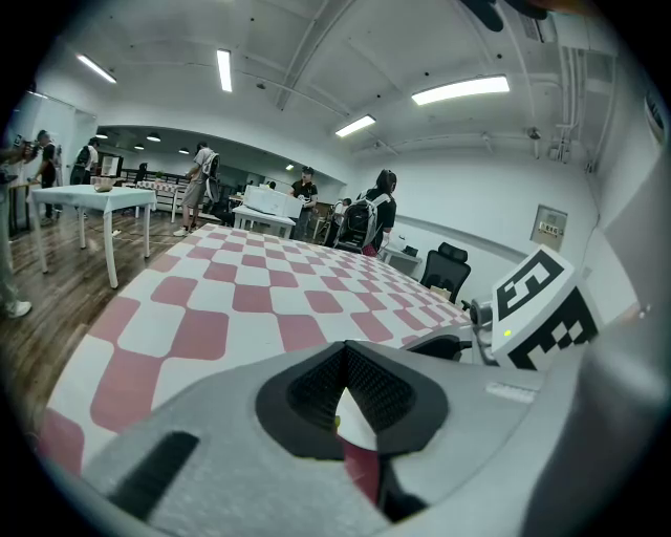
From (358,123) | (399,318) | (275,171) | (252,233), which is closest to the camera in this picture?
(399,318)

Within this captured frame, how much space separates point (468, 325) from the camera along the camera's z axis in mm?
141

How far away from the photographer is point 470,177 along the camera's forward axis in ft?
6.822

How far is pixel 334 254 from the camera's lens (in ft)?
2.579

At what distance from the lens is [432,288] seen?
1572 mm

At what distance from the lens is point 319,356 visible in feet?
0.278

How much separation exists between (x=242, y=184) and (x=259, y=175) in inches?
23.21

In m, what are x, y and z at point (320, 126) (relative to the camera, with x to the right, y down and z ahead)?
(-0.554, -3.971, 3.610)

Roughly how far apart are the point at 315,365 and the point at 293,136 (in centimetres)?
509.5

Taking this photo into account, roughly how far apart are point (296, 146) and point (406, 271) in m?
4.281

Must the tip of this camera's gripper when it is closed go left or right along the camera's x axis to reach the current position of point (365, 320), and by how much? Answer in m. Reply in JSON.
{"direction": "right", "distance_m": 0.044}

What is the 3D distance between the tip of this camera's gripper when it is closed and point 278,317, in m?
0.167

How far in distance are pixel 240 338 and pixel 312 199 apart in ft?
8.372

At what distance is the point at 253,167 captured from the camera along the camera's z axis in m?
4.017

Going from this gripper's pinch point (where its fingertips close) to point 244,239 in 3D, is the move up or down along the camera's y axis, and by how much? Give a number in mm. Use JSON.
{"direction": "up", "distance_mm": 154}

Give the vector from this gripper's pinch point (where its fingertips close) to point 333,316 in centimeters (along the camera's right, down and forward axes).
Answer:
(-1.9, 4.1, 18.3)

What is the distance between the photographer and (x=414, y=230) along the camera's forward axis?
10.083 feet

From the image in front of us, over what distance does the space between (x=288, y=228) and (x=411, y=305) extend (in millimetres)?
1385

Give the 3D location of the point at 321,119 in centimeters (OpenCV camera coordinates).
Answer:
(-49.2, -392.1, 329.7)

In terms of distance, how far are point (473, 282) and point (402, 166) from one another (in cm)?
299.7

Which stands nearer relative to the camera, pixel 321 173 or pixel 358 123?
pixel 358 123

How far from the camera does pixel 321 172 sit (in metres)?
4.382

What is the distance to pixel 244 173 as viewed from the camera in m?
4.066

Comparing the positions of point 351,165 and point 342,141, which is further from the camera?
point 351,165

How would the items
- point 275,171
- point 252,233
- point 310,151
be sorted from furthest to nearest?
point 275,171 → point 310,151 → point 252,233

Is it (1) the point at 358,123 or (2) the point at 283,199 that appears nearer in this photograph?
(2) the point at 283,199

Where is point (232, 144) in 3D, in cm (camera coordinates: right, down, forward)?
(-311.3, -354.7, 338.5)
